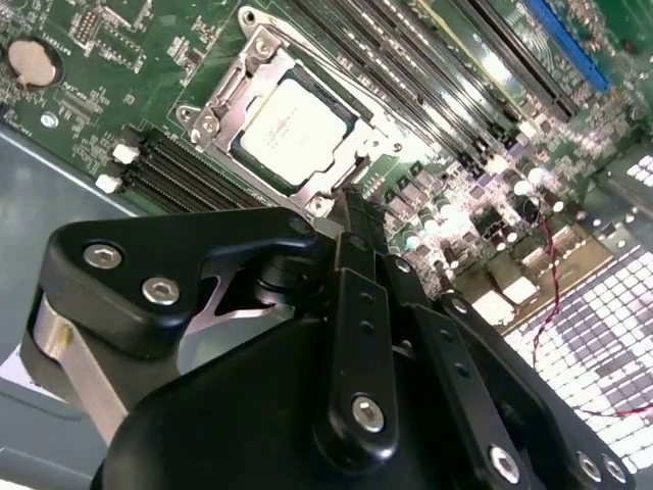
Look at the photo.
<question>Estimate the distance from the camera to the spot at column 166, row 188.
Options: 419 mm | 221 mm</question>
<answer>221 mm</answer>
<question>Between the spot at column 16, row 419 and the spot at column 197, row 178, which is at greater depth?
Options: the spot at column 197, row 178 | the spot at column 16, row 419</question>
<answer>the spot at column 197, row 178</answer>
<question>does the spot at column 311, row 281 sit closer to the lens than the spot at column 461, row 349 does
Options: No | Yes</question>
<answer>No</answer>
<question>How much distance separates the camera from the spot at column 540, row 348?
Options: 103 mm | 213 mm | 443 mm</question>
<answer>213 mm</answer>
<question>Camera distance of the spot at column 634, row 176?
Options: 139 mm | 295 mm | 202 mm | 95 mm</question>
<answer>202 mm</answer>
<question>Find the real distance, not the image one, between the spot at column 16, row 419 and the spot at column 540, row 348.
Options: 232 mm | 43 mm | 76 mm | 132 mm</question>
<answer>232 mm</answer>
